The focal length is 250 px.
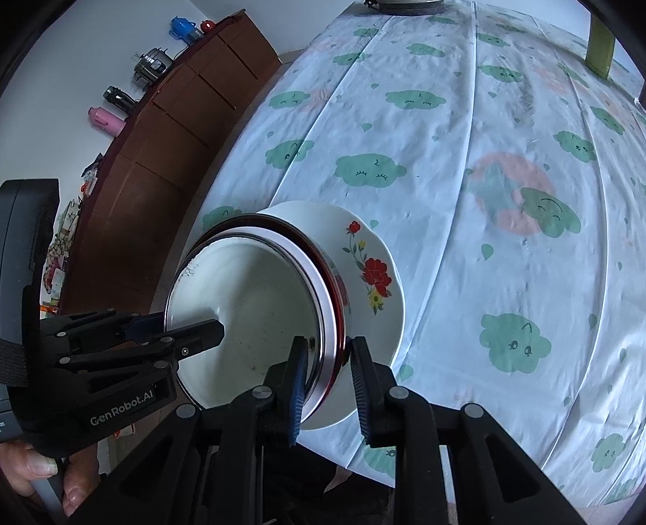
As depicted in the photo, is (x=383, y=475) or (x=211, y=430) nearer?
(x=211, y=430)

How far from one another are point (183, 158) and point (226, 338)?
1878 mm

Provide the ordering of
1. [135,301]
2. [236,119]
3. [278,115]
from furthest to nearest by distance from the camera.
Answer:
1. [236,119]
2. [135,301]
3. [278,115]

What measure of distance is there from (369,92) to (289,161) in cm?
14.3

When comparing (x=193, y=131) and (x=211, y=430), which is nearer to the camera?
(x=211, y=430)

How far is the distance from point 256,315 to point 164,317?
6.4cm

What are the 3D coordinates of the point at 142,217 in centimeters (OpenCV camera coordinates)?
(-125.4, -33.4, 140.7)

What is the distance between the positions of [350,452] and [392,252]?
176 mm

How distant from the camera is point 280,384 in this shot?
83mm

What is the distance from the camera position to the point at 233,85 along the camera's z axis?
162.1 cm

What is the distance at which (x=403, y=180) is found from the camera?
0.710 feet

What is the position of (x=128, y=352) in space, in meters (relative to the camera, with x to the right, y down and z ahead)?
(-0.094, 0.041, 0.088)

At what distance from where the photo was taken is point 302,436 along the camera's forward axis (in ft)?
0.612

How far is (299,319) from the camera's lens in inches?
6.04

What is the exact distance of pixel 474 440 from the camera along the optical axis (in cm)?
4.7

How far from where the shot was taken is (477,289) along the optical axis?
0.553 ft

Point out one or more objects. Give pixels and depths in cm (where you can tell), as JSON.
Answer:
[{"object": "brown sideboard", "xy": [160, 133], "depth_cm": 130.1}, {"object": "metal pot", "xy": [405, 3]}]

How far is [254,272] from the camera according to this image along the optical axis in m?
0.157
